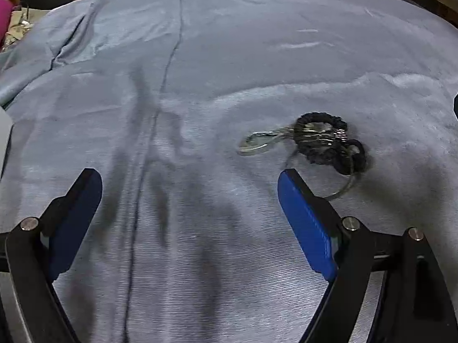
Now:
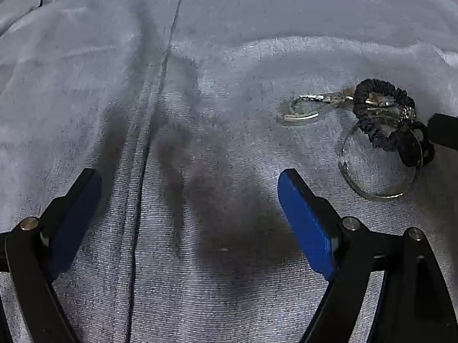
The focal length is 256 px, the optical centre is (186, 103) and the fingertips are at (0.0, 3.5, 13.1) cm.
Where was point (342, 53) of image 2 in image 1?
[294, 96]
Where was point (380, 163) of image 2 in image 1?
[317, 175]
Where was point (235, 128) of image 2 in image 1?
[208, 160]
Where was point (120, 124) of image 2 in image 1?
[123, 161]
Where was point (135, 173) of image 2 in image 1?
[133, 193]
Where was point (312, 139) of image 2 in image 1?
[263, 163]
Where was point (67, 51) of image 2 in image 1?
[79, 110]
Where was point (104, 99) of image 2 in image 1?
[112, 145]
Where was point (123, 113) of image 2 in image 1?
[125, 153]
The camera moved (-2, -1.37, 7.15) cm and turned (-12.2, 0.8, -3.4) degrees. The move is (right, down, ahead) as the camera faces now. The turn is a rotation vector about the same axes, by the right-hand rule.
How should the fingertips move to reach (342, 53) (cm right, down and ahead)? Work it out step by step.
In image 1: (294, 96)
Lens distortion: too large to triangulate
Depth by eye ≈ 20.0 cm
Right of the camera ≈ 14.4 cm
Down from the camera ≈ -4.6 cm
Offset = (right, down, depth) − fingertips = (14.4, -4.6, 20.0) − (0.0, 3.5, 13.1) = (14.4, -8.1, 6.9) cm
Between the fingers? no
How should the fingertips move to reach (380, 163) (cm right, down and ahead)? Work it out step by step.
In image 1: (317, 175)
Lens distortion: too large to triangulate
Depth by eye ≈ 13.1 cm
Right of the camera ≈ 13.0 cm
Down from the camera ≈ 4.1 cm
Offset = (right, down, depth) − fingertips = (13.0, 4.1, 13.1) − (0.0, 3.5, 13.1) = (13.0, 0.6, 0.0) cm
Between the fingers? no
